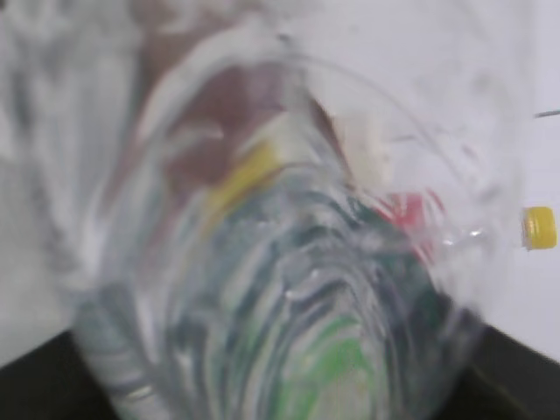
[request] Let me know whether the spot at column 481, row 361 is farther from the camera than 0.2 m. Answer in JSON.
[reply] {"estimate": false}
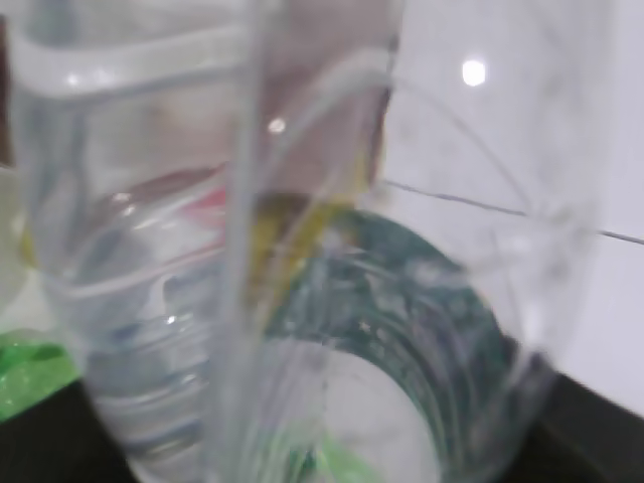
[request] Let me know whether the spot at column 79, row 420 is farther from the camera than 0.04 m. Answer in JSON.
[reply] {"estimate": true}
